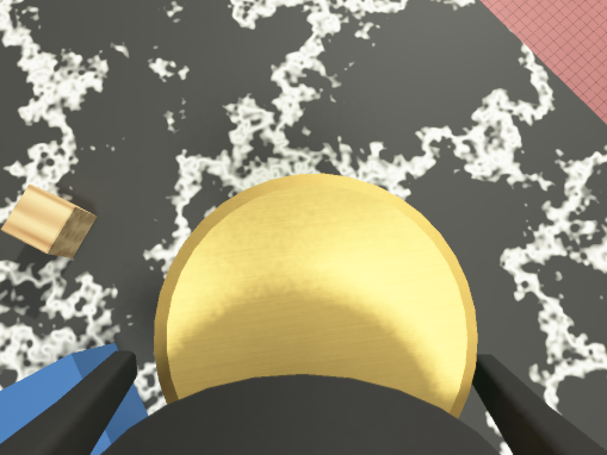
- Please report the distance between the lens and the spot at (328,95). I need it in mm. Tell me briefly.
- About 222mm.
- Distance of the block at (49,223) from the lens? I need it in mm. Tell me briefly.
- About 185mm.
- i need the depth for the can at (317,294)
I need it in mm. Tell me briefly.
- Depth: 97mm.
